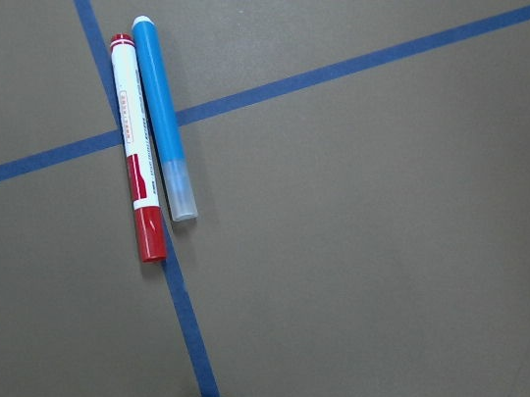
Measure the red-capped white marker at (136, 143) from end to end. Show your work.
Real size ≈ 14.4 cm
Endpoints: (121, 35), (154, 261)
Size in the image = √((154 − 121)² + (261 − 35)²) = 228 px
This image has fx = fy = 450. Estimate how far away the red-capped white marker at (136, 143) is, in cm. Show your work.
Depth = focal length × real size ÷ size in the image = 450 × 14.4 ÷ 228 = 28.4 cm
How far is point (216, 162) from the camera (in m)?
0.284
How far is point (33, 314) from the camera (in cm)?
26.3
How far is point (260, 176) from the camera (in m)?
0.283
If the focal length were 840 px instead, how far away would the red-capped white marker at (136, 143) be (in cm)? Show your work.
Depth = focal length × real size ÷ size in the image = 840 × 14.4 ÷ 228 = 53.1 cm
